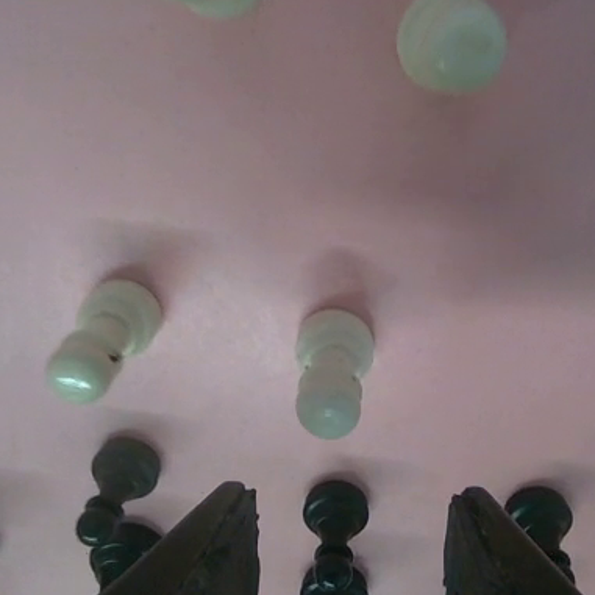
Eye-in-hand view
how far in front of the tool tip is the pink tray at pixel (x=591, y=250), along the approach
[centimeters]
approximately 4.0 cm

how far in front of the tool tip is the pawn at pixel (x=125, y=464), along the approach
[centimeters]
approximately 3.7 cm

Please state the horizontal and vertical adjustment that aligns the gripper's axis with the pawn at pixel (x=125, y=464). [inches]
2.1 in left / 0.9 in down

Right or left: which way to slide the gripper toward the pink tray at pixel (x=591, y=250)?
right

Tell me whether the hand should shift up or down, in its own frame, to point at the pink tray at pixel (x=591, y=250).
up

